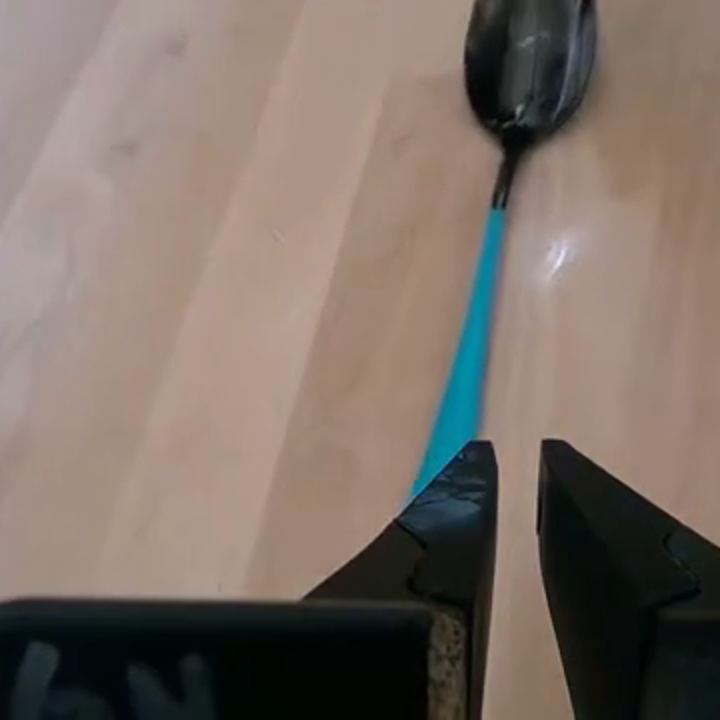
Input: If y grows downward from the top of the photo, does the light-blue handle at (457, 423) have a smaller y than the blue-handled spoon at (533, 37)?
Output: No.
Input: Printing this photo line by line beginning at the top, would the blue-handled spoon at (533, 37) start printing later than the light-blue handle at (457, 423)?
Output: No.
